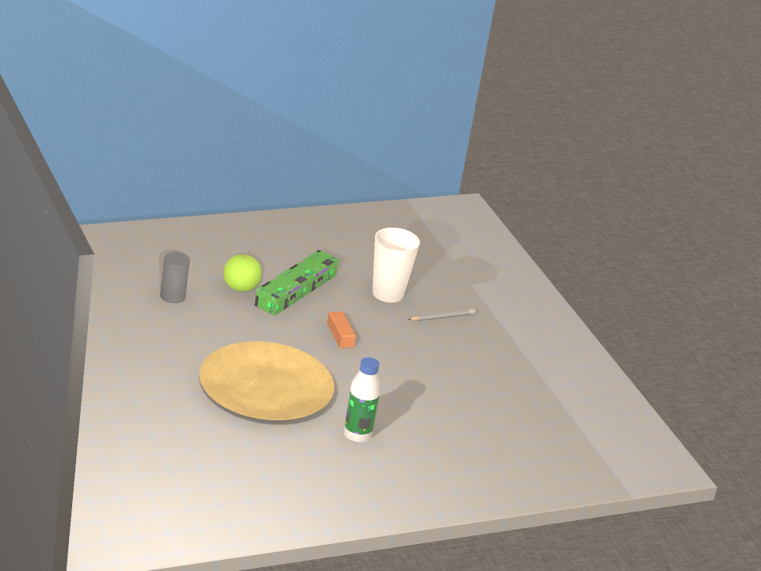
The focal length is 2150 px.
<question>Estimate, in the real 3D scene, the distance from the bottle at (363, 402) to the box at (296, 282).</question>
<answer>41 centimetres</answer>
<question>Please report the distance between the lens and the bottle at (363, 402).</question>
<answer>339 centimetres</answer>
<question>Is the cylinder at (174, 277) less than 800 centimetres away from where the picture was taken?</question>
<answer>yes</answer>
